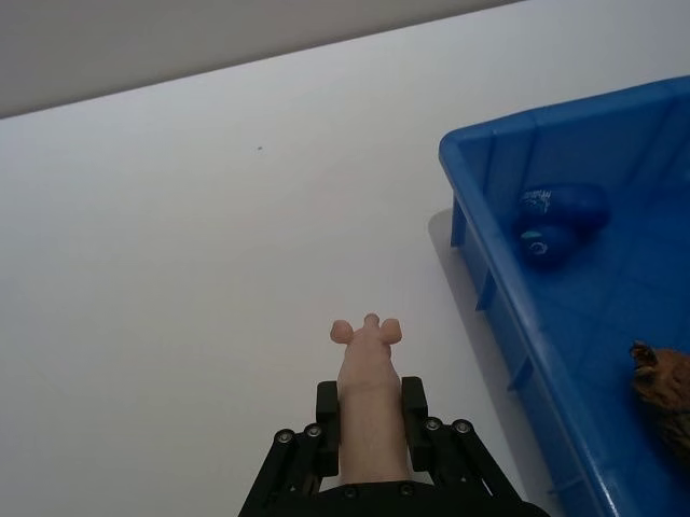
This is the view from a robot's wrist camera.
Check whether the camera can see a bright blue box. True or false? Answer: true
Where in the image do you see a brown toy animal, and how far from the camera (in centimetres)? Answer: (663, 389), 17.3 cm
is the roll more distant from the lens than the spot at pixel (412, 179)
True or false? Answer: no roll in view
What's the depth of the dark blue rounded doll in this frame? Answer in centimetres. Just the number. Answer: 22.5
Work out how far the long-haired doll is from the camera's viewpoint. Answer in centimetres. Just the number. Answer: not visible
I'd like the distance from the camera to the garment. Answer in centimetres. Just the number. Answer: not in frame
Estimate how far from the lens the spot at pixel (112, 157) is. Answer in centimetres. Just the number. Answer: 35.1
